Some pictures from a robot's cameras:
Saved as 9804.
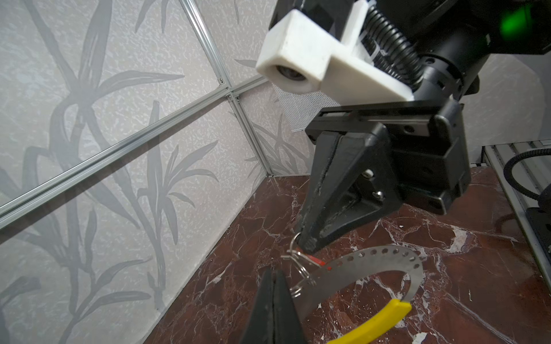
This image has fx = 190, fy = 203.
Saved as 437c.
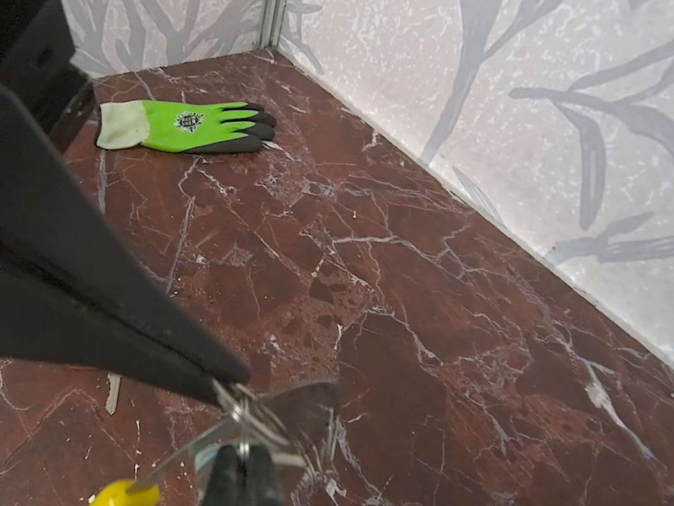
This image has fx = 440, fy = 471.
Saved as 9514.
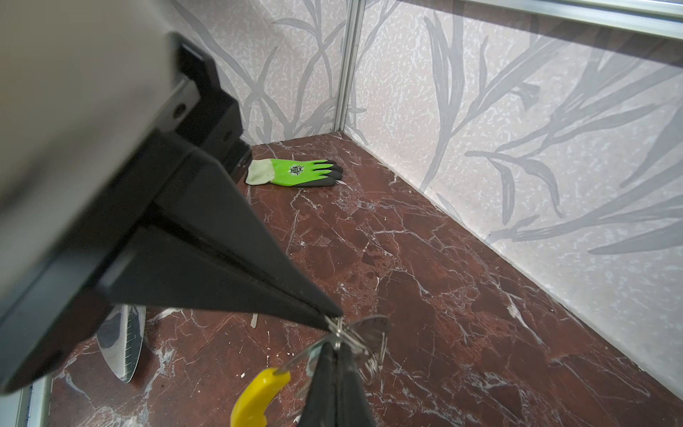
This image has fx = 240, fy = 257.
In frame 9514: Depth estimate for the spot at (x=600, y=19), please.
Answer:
330 millimetres
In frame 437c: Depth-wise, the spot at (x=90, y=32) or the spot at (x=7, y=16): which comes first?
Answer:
the spot at (x=7, y=16)
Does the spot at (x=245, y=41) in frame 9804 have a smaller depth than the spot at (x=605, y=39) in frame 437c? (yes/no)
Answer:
no
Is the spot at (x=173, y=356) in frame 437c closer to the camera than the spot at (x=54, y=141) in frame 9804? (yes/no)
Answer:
yes
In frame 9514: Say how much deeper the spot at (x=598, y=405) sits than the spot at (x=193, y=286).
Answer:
261 millimetres
